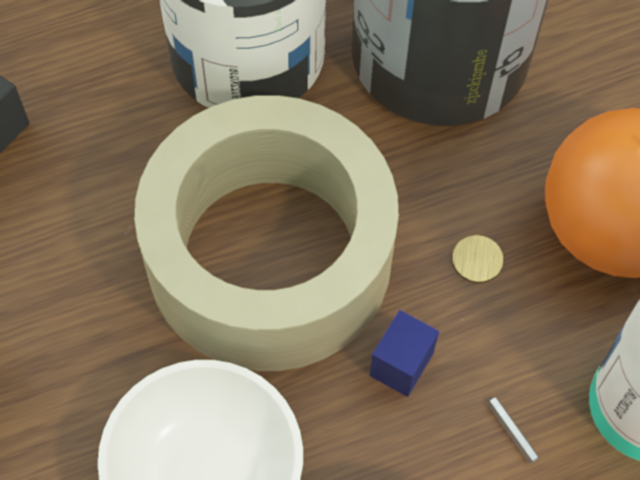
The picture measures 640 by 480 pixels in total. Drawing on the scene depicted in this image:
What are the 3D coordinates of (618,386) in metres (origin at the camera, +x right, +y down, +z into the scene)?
(0.117, 0.057, 0.489)

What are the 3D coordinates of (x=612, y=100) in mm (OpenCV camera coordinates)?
(141, -67, 601)

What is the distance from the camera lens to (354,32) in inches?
22.93

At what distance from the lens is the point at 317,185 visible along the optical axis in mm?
568

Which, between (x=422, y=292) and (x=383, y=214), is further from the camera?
(x=422, y=292)

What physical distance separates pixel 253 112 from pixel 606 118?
0.494ft

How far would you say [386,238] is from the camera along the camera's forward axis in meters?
0.514

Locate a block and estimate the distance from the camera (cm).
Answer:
(403,353), 51.5 cm

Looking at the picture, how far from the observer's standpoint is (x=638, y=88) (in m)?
0.604

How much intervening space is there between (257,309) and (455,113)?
0.146m

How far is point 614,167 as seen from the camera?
510 mm

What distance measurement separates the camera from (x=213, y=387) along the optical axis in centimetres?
51.9

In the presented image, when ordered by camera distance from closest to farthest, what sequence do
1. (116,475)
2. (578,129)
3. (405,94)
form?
1. (116,475)
2. (578,129)
3. (405,94)

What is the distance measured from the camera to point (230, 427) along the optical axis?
1.715 ft

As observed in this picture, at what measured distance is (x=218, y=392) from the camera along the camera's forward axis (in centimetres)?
52.0

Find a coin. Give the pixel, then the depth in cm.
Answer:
(477, 259), 56.1 cm

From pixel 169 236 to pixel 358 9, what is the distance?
13.7cm

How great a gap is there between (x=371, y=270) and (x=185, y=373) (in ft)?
0.286
